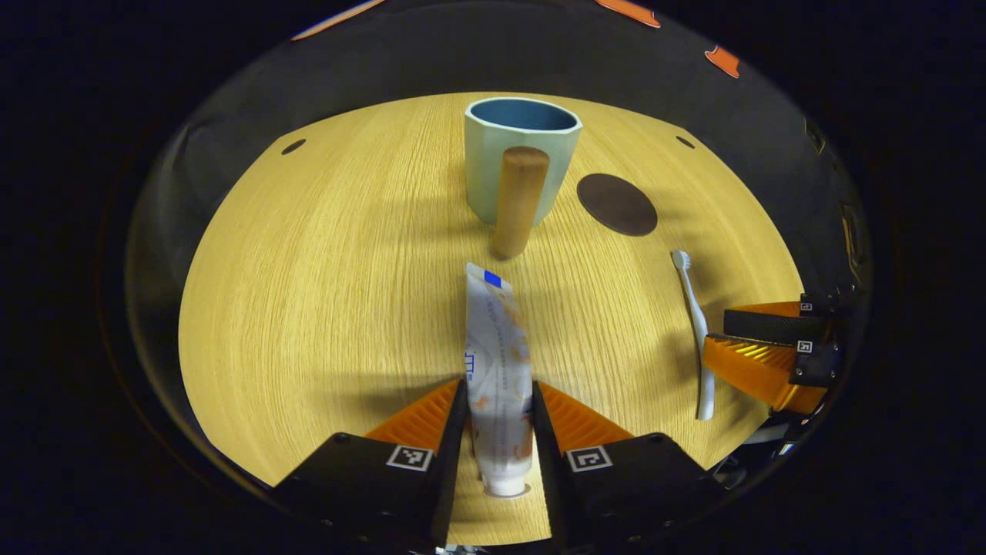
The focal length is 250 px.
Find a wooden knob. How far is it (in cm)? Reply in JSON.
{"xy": [525, 160], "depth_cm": 8.7}
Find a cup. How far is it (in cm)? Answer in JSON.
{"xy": [508, 120], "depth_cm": 14.7}
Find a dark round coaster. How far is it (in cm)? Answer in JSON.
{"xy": [618, 205], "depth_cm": 19.9}
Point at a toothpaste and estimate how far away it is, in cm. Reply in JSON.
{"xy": [498, 353], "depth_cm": 12.8}
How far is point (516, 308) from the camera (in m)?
0.147
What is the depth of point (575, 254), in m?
0.175
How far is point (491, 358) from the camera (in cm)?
12.6
